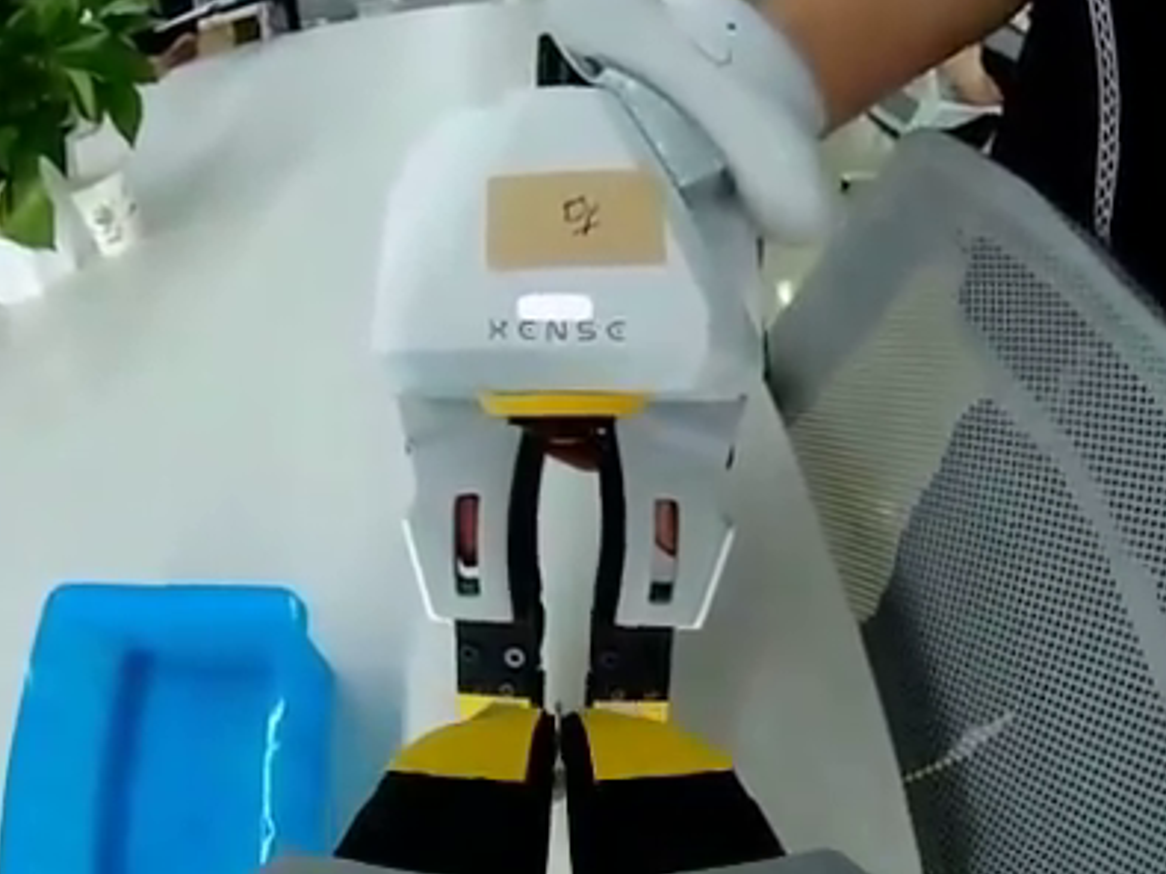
How long is the tan sticker from one end to the other, in centimeters?
-> 2.5 cm
Give me the direct distance from the blue container located at (172, 736) to the tan sticker located at (574, 217).
(a) 24.6 cm
(b) 15.0 cm
(c) 40.4 cm
(d) 66.3 cm
-> a
